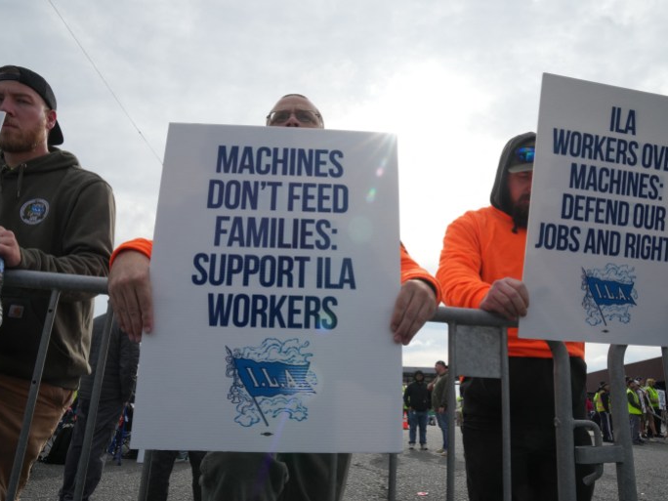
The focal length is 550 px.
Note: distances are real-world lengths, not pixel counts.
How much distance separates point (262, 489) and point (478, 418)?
3.17 feet

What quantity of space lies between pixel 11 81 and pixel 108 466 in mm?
7285

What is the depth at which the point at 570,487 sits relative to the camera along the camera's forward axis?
5.74 feet

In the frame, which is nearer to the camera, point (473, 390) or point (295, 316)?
point (295, 316)

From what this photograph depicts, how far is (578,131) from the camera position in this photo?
6.31 ft

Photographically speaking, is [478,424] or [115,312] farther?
[478,424]

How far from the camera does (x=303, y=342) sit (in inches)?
62.5

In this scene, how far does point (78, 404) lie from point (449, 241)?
356 cm

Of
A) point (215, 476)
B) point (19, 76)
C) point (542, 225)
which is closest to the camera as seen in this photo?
point (215, 476)

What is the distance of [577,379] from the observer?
2133 mm

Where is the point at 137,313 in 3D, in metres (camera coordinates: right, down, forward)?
(-0.56, 0.18, 1.59)

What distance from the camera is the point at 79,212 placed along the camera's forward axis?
7.46 ft

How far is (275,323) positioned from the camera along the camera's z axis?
1599mm

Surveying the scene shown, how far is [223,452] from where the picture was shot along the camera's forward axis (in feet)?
5.20

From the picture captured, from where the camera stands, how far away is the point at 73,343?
218cm

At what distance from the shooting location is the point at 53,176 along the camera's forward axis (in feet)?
7.75

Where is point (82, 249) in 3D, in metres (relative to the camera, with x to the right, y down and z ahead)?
(-0.98, 0.00, 2.17)

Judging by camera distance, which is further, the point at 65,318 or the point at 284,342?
the point at 65,318

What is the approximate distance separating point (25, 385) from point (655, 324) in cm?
234

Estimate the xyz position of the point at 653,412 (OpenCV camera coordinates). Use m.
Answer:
(9.42, 4.78, 15.94)

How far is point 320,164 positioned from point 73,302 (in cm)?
115

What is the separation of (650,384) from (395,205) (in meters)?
20.2

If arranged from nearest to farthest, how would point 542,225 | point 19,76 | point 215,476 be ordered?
point 215,476 < point 542,225 < point 19,76
